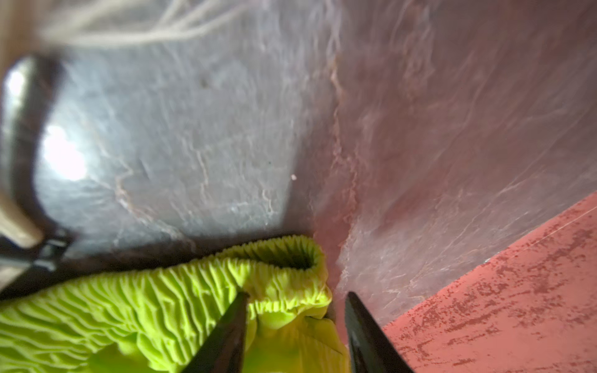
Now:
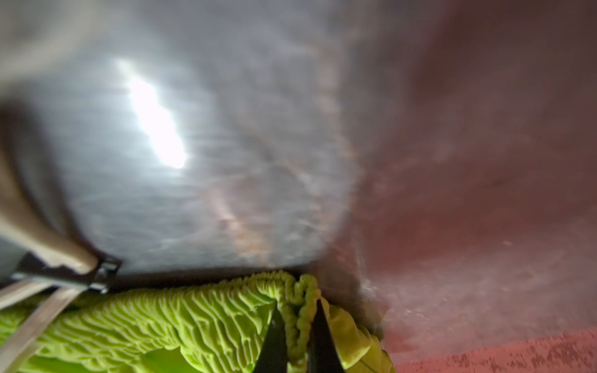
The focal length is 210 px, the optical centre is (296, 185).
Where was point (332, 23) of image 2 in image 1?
out of view
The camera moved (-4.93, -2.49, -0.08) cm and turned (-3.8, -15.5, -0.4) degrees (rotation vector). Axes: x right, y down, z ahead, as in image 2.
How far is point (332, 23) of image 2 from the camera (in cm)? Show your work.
In image 1: out of view, so can't triangulate
Depth by eye ≈ 2.9 cm
